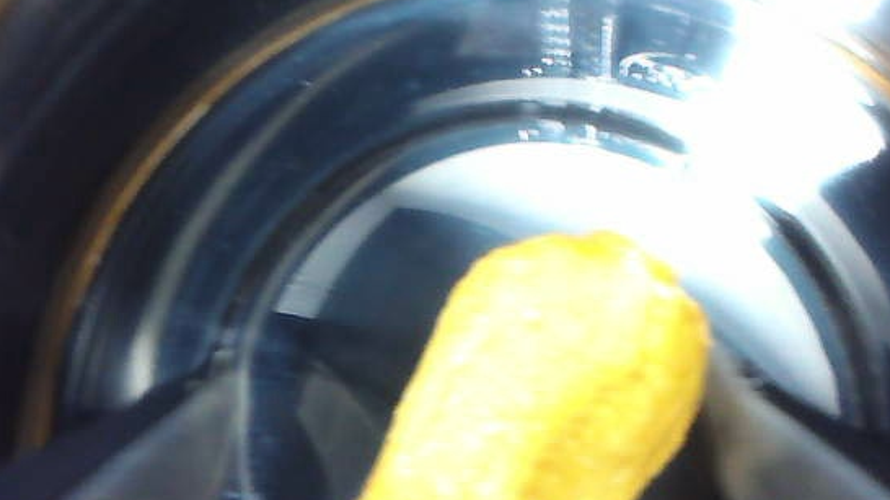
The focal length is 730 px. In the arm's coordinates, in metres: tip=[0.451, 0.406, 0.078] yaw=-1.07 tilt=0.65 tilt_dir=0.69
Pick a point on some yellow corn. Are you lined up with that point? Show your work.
Yellow corn: at (545, 383)
Going straight down, the gripper lands at: (475, 373)
Offset right in the picture ≈ 0.014 m
Offset up in the picture ≈ -0.003 m
Picture right, in the arm's axes = (cos(yaw), sin(yaw)) = (cos(-1.07), sin(-1.07)) = (0.480, -0.877)
Picture up, in the arm's axes = (-sin(yaw), cos(yaw)) = (0.877, 0.480)
Move = offset right * picture right + offset up * picture up = 0.014 * (0.480, -0.877) + (-0.003) * (0.877, 0.480) = (0.004, -0.014) m
New position = tip + move = (0.451, 0.406) + (0.004, -0.014) = (0.455, 0.392) m
Length of the move = sqrt(0.004^2 + (-0.014)^2) = 0.015 m
Lined up (within 0.02 m)? 0.015 < 0.02, so yes
